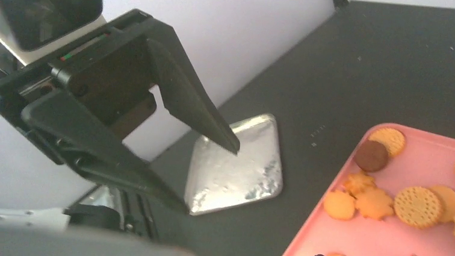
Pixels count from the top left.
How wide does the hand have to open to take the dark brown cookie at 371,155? Around 4.0 centimetres across.
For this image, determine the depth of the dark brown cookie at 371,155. It's 35.2 centimetres away.
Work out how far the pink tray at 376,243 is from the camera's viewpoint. About 30.1 centimetres.
